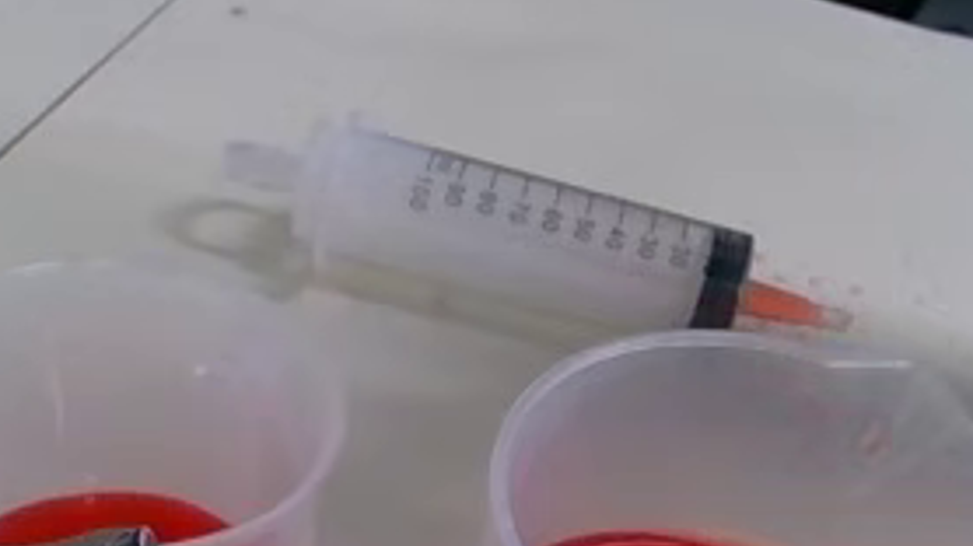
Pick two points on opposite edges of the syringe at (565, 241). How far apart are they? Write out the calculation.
Actual span ≈ 16.5 cm
Opposite edges: (230, 176), (749, 277)
Span in the image = √((749 - 230)² + (277 - 176)²) = 529 px
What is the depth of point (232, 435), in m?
0.26
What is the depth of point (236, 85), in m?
0.48
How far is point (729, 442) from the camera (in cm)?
24.6
